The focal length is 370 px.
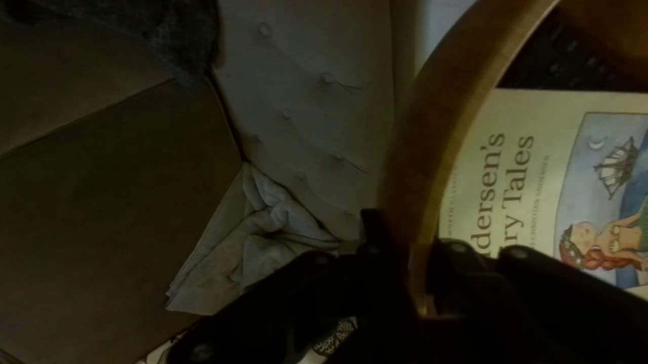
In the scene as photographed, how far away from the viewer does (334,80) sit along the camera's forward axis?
603 mm

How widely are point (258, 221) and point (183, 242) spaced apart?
0.554 feet

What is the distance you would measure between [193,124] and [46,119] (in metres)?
0.231

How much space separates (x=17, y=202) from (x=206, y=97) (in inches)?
13.94

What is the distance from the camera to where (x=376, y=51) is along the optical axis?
56.5 centimetres

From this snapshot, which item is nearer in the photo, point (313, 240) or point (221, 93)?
point (221, 93)

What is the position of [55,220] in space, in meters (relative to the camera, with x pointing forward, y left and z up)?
(0.640, 0.465, -0.062)

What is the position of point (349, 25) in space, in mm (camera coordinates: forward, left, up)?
(536, -33, 230)

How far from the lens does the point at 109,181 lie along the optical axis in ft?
2.193

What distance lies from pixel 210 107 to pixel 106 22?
25.0 cm

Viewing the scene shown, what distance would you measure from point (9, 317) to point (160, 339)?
1.015ft

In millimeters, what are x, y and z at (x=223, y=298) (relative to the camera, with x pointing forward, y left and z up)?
(873, 243, -267)

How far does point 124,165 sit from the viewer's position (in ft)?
2.214

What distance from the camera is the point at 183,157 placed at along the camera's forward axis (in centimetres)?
74.0

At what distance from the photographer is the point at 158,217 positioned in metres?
0.747

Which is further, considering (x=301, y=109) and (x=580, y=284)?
(x=301, y=109)

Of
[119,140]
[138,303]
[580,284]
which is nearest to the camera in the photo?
[580,284]

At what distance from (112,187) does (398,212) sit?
681 mm

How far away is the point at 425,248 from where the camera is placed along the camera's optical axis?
12.5 cm

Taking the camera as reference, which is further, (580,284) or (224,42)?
(224,42)

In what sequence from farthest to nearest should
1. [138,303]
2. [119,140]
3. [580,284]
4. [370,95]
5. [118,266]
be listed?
[138,303] > [118,266] > [119,140] > [370,95] > [580,284]

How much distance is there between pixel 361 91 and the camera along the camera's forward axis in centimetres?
59.7

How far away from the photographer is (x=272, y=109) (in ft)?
2.372
